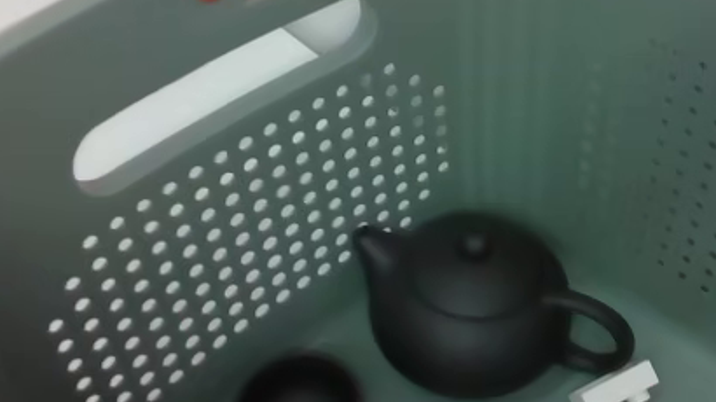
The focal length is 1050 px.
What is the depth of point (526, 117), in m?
0.428
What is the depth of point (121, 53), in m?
0.311
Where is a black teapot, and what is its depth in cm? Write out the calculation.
Location: (472, 301)
Endpoints: (477, 214), (514, 388)
Size in the image = sqrt((514 - 477)^2 + (388 - 214)^2) = 178 px
Actual size: about 7.1 cm
Distance = focal length * actual size / size in the image = 1050 * 7.1 / 178 = 41.9 cm
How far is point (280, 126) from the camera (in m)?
0.375
